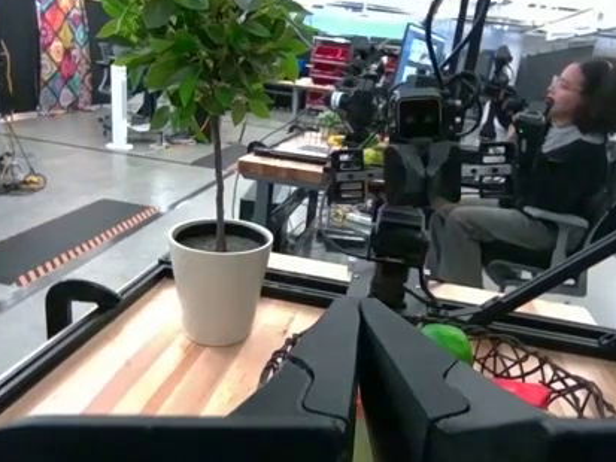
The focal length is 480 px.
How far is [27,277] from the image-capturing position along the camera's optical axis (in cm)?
253.0

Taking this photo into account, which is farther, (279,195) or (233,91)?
(279,195)

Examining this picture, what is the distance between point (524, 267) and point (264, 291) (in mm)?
1480

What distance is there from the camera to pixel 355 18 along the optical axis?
4845mm

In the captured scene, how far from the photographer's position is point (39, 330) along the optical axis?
2107 mm

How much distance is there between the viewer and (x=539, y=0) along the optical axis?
444.7 centimetres

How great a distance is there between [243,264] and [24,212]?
3377 mm

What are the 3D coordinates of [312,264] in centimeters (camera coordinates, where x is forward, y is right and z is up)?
(90.3, 0.9, -6.3)

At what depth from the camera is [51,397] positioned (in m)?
0.517

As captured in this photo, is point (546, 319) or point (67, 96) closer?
point (546, 319)

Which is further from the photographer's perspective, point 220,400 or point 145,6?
point 220,400

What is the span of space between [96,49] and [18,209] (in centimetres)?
347.3

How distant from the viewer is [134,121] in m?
5.724

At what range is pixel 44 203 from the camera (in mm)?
3624

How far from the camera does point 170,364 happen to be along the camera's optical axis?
1.946 ft

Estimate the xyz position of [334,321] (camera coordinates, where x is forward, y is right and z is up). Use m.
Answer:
(0.089, 0.005, -0.017)

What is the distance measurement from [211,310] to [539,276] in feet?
1.548

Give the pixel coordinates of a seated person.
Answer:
[573, 160]
